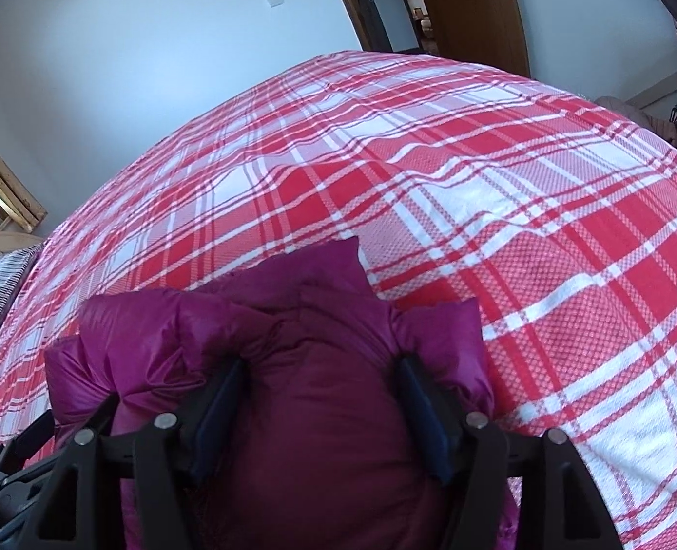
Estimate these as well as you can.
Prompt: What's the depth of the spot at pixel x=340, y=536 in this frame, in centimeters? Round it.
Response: The z-distance from the camera to the spot at pixel x=340, y=536 is 7 centimeters.

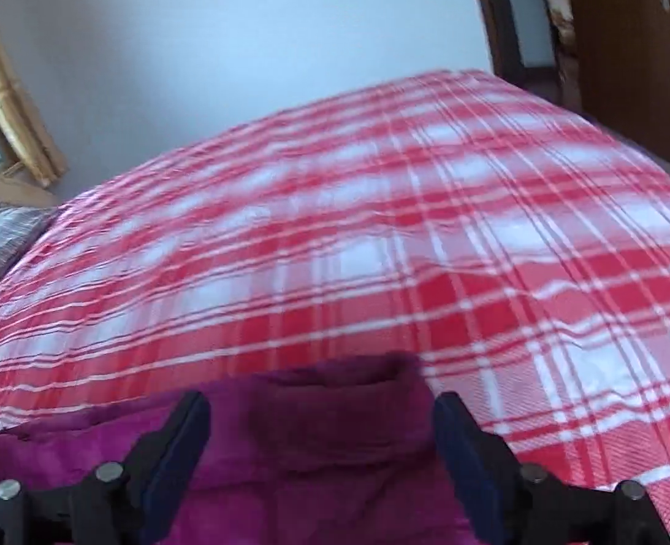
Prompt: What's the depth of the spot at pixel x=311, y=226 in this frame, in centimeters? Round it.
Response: The z-distance from the camera to the spot at pixel x=311, y=226 is 45 centimeters.

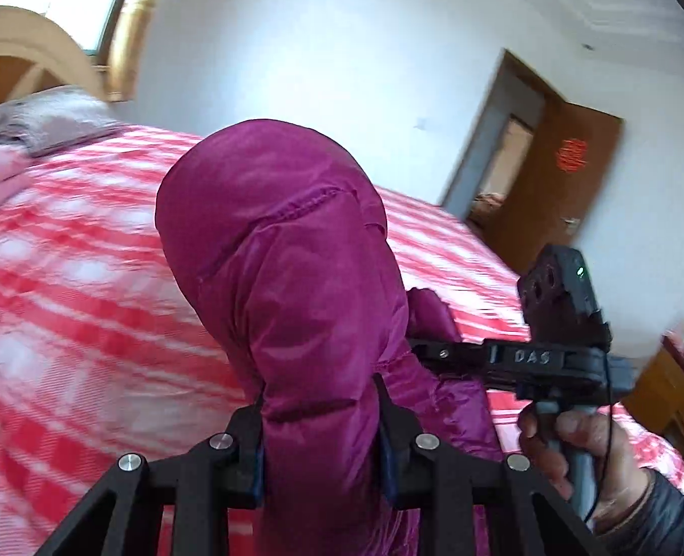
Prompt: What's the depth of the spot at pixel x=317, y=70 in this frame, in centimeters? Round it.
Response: The z-distance from the camera to the spot at pixel x=317, y=70 is 172 centimeters.

